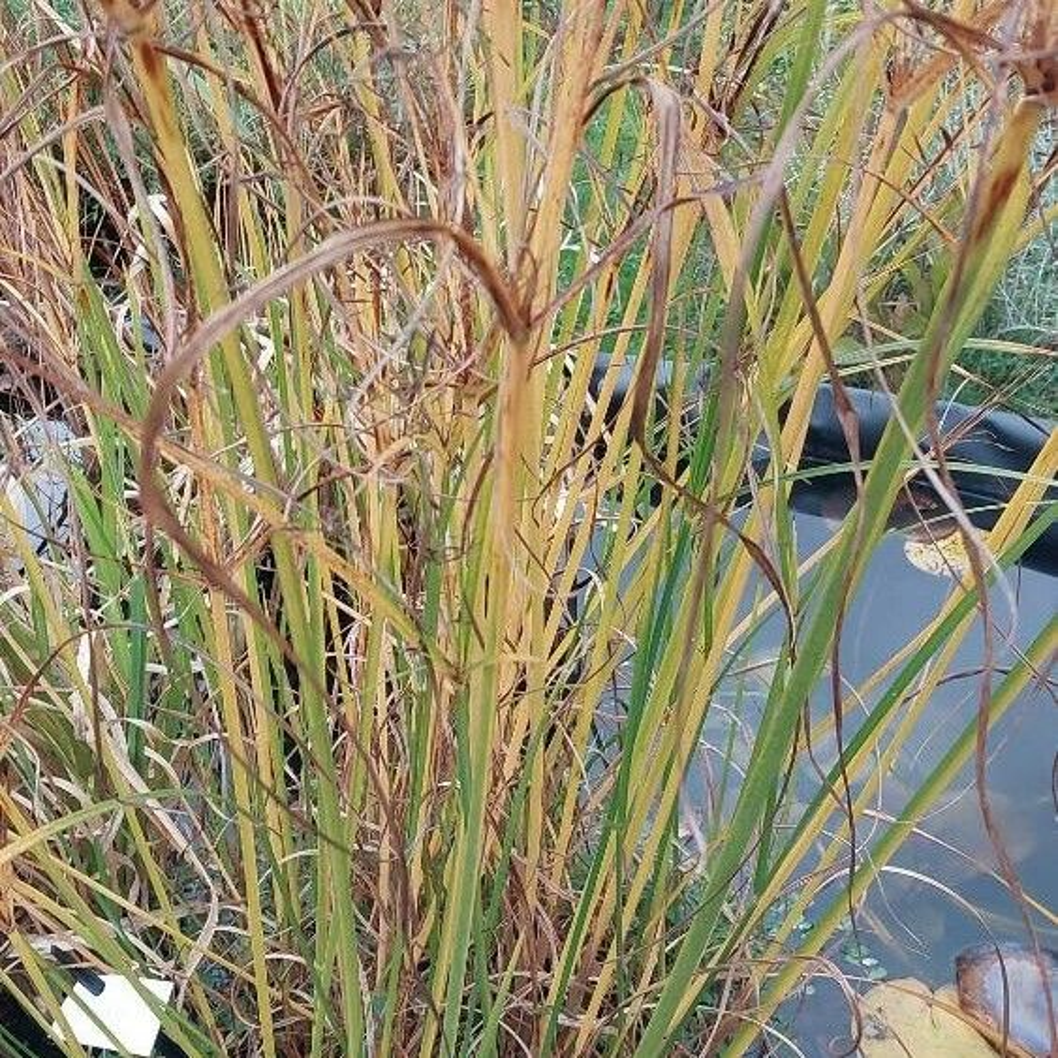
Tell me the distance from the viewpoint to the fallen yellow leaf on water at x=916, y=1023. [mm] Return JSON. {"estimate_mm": 1222}
